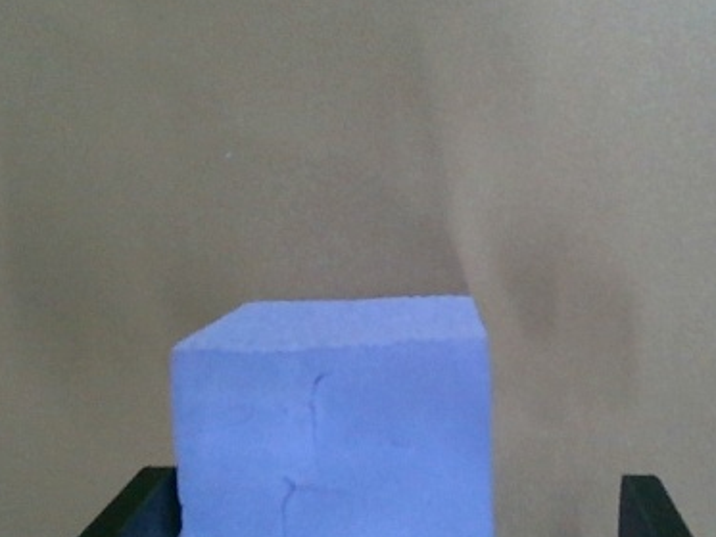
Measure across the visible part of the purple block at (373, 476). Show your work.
Actual span ≈ 5.8 cm
Opposite edges: (178, 485), (491, 472)
Span in pixels = √((491 − 178)² + (485 − 472)²) = 313 px
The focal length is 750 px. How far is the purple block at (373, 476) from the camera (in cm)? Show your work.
Depth = focal length × actual span ÷ span in pixels = 750 × 5.8 ÷ 313 = 13.9 cm
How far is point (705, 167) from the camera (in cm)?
18.6
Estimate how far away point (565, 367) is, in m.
0.194
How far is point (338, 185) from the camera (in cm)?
19.8
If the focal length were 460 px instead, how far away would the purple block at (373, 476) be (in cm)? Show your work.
Depth = focal length × actual span ÷ span in pixels = 460 × 5.8 ÷ 313 = 8.5 cm
